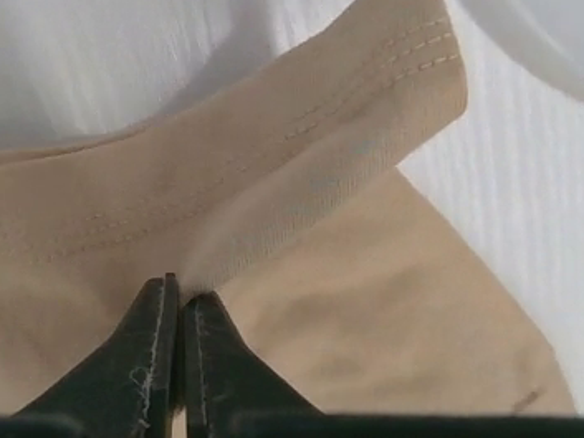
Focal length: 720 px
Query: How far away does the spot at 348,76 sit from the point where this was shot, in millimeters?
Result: approximately 151 mm
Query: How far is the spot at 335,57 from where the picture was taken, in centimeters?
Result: approximately 15 cm
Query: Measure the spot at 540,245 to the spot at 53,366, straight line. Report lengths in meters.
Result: approximately 0.13 m
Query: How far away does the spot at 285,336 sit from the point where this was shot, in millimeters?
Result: approximately 186 mm
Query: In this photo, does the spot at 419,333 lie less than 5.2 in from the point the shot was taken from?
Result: nope
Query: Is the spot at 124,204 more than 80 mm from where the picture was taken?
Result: yep
